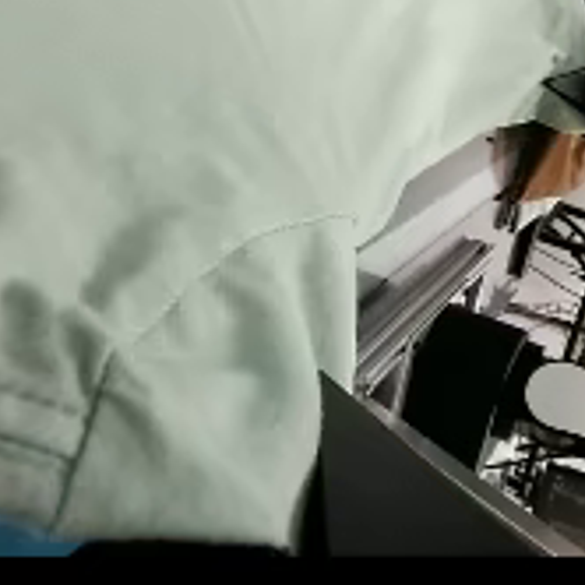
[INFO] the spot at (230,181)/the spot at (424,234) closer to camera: The spot at (230,181)
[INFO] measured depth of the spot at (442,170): 634 mm
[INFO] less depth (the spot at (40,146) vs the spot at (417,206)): The spot at (40,146)
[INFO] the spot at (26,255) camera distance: 238 mm
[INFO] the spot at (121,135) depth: 270 mm
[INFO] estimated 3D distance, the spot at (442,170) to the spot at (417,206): 53 mm
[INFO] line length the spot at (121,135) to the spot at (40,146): 36 mm
